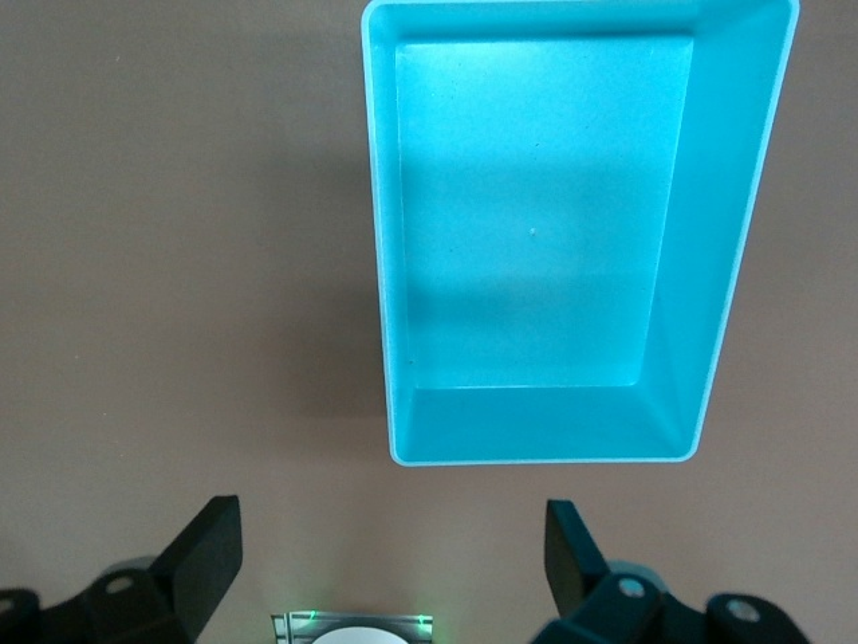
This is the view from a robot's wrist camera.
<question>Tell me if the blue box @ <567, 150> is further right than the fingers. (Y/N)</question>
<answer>Y.</answer>
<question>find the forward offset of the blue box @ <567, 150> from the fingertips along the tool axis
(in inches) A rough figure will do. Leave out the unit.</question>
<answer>10</answer>
